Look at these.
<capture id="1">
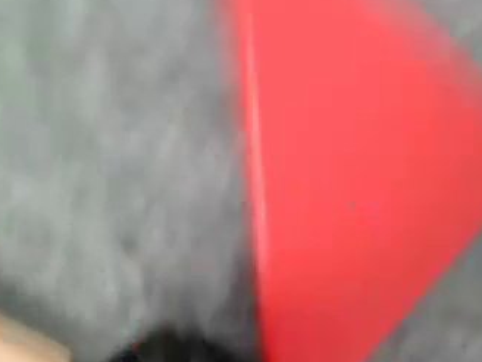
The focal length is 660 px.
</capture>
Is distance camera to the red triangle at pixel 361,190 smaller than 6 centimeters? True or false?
False.
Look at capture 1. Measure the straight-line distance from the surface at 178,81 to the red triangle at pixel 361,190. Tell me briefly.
About 3.6 centimeters apart.
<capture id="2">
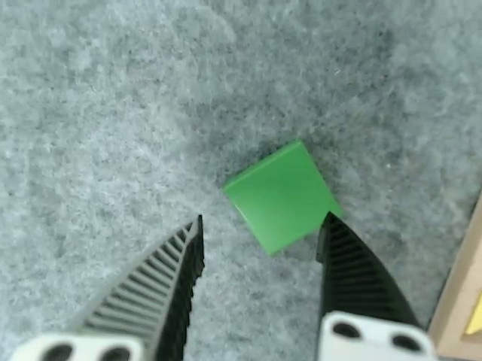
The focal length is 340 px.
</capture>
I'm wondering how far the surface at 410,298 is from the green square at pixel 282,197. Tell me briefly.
It comes to 8.4 centimeters.
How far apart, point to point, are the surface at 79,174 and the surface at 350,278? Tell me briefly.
About 10.9 centimeters.
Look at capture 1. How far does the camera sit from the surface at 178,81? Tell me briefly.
It's 11.2 centimeters away.
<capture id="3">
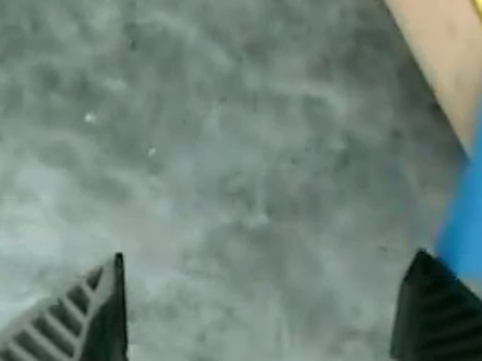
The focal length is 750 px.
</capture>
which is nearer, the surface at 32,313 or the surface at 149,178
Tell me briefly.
The surface at 32,313 is the nearer one.
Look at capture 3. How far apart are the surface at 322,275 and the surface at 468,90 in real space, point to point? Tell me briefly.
Best guess: 4.3 centimeters.
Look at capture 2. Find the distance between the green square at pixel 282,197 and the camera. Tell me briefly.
The green square at pixel 282,197 sits about 13.4 centimeters away.
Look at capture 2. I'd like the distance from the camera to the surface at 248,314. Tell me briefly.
That's 15.9 centimeters.
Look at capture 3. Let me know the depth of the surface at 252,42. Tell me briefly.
Roughly 12.2 centimeters from the viewpoint.
